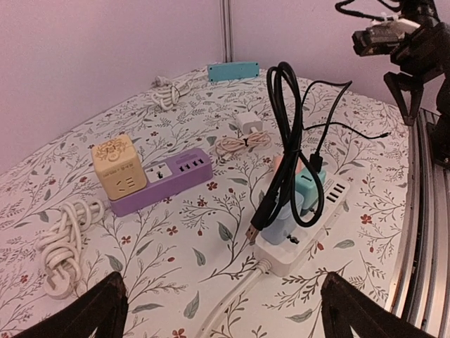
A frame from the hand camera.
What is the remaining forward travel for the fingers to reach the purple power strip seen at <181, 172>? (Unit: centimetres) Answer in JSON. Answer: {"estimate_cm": 23.7}
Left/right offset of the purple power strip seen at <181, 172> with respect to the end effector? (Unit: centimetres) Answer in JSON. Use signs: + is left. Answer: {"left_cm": 5.9}
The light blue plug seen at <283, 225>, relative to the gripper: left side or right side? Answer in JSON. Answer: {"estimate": "right"}
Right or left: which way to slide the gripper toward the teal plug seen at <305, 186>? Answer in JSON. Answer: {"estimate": "right"}
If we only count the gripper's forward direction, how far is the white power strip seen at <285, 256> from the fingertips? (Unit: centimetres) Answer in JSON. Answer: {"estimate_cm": 10.4}
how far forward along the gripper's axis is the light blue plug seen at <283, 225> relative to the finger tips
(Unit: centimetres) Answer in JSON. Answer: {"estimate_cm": 11.9}
